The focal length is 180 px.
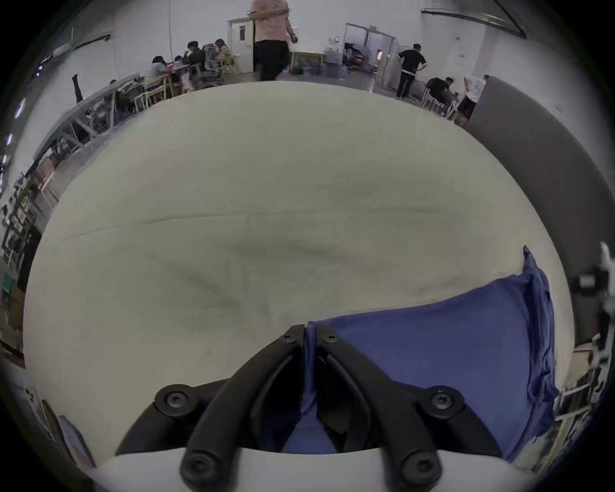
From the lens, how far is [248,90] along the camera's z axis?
1.622ft
